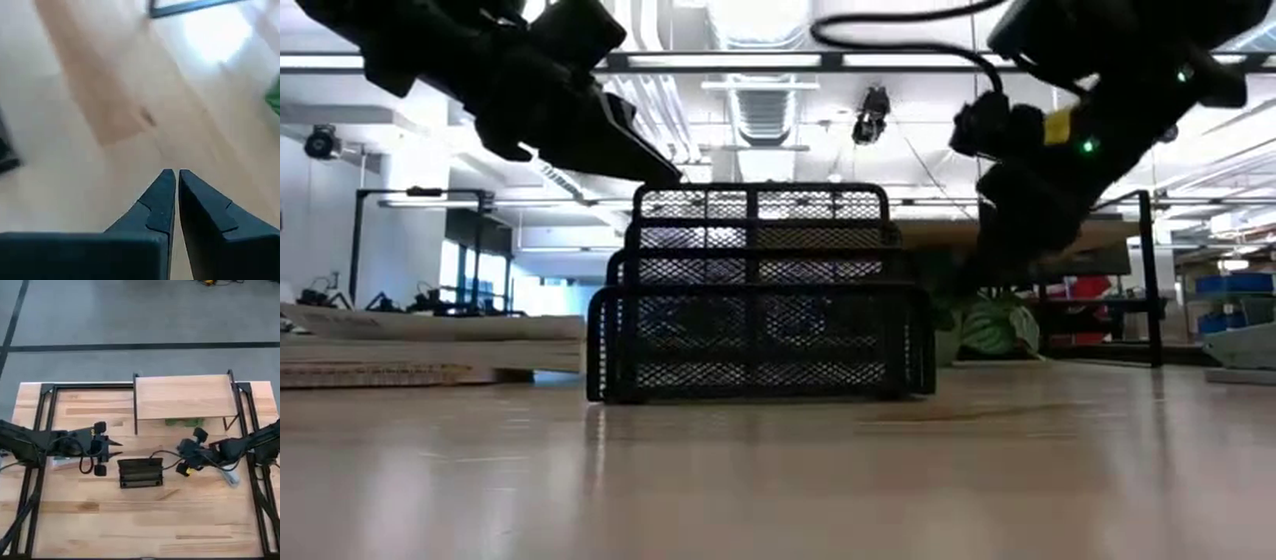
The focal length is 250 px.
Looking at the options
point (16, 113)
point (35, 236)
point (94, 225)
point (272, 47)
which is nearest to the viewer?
point (35, 236)

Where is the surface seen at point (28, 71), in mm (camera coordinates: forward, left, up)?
(200, 85, 53)

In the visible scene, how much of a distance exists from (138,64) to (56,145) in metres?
0.096

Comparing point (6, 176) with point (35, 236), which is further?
point (6, 176)

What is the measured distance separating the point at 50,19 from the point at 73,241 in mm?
235

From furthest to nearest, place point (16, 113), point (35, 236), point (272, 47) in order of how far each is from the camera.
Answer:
point (272, 47) → point (16, 113) → point (35, 236)

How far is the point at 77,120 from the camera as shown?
0.187 metres

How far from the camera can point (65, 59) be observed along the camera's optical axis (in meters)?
0.209

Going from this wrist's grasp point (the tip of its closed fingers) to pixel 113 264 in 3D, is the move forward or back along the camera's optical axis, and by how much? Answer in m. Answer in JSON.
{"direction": "back", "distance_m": 0.073}

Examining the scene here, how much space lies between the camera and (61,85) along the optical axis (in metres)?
0.198

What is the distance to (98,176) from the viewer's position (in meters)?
0.171

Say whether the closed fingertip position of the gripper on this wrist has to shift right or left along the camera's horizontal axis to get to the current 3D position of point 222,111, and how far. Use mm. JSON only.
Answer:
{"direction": "right", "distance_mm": 51}

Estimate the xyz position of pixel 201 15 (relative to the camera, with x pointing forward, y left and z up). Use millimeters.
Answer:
(259, -64, 129)

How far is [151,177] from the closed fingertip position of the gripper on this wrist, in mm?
69

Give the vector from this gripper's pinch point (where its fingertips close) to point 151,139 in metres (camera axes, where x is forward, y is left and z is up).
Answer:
(0.080, 0.010, 0.019)

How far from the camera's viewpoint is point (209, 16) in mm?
260

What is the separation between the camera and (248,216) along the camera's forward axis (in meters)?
0.065

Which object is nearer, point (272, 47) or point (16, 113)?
point (16, 113)

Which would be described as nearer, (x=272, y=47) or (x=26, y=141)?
(x=26, y=141)

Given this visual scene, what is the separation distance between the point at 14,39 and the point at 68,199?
5.51 inches

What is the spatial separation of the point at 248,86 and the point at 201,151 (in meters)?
0.086

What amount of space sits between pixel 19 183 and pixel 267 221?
0.550 ft

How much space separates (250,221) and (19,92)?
0.181 meters

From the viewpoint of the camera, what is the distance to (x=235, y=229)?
5.9cm

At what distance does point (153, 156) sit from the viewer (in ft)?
0.600

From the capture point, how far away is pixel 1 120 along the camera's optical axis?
0.179m

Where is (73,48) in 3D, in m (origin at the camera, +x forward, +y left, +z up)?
(0.215, 0.055, 0.076)
